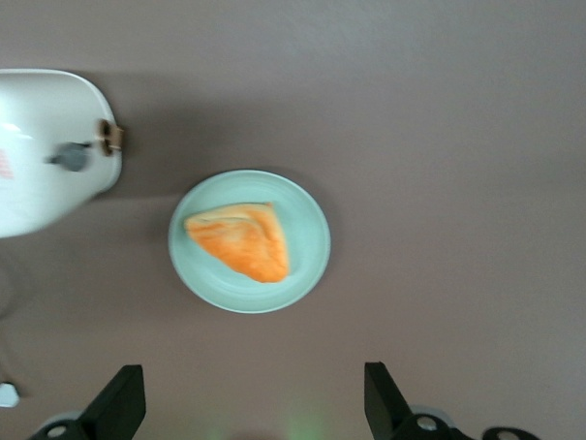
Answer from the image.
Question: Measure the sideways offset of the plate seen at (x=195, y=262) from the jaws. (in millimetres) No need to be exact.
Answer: 105 mm left

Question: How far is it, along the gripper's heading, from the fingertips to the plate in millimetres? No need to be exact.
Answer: 335 mm

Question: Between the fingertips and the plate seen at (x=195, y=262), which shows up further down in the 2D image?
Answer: the fingertips

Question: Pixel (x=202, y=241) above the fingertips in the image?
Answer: yes

